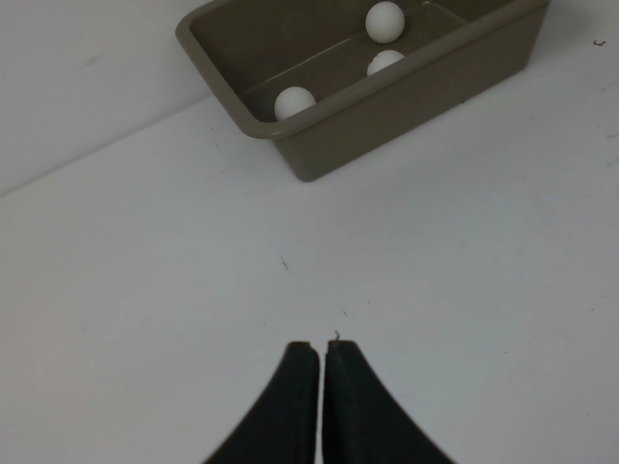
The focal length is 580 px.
Question: Who is nearer to the camera, the point at [454, 158] or the point at [302, 435]?
Answer: The point at [302, 435]

Question: What's the front-to-back distance from the point at [291, 137] to the point at [10, 160], relative to the camera? Round it.
Answer: 14 centimeters

Question: Is the gap between the camera and the point at [352, 193] smaller than 100 centimeters?
Answer: Yes

Question: How far off is the point at [498, 362] from whoever took this picture? Round it.
Answer: 37 centimeters

Question: From this vantage point, how far off is the point at [176, 31]? Round it.
Answer: 54 centimeters

Question: Distance, the point at [291, 137] to the point at [10, 160]? Round it.
Answer: 31 centimeters

